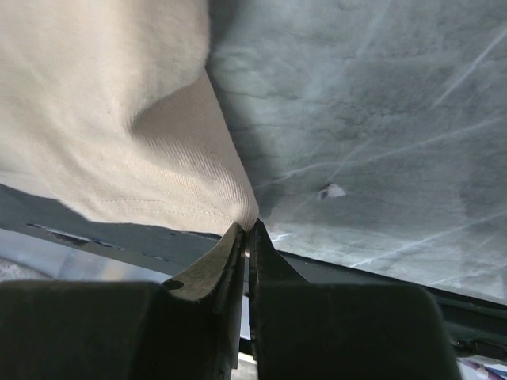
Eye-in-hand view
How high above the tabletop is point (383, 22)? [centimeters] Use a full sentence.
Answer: Measured up from the tabletop, point (383, 22) is at 0.0 centimeters.
